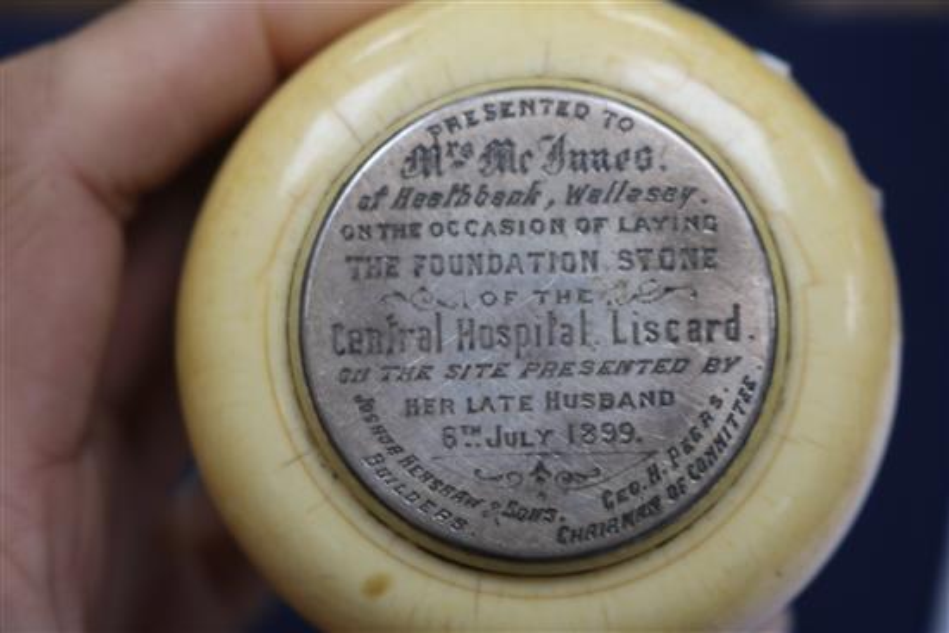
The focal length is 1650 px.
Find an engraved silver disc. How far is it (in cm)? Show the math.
Pixel: (537, 328)
Opposite edges: (399, 528), (675, 125)
Size in pixels = sqrt((675 - 399)^2 + (528 - 125)^2) = 488 px
Actual size ≈ 4.9 cm
Distance from the camera = focal length * actual size / size in pixels = 1650 * 4.9 / 488 = 16.6 cm
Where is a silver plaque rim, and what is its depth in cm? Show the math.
Pixel: (566, 561)
Opposite edges: (294, 382), (787, 316)
Size in pixels = sqrt((787 - 294)^2 + (382 - 316)^2) = 497 px
Actual size ≈ 5.0 cm
Distance from the camera = focal length * actual size / size in pixels = 1650 * 5.0 / 497 = 16.6 cm
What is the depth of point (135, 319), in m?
0.216
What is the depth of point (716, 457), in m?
0.164
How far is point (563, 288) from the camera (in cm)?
16.5
